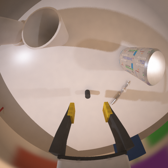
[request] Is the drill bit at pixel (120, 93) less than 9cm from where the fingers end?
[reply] Nope
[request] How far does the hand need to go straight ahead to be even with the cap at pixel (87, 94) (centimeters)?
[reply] 5.2cm or so.
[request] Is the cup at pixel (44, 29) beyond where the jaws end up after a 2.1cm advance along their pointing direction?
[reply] Yep
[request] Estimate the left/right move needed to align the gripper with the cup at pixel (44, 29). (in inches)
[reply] It comes to 3.8in left.
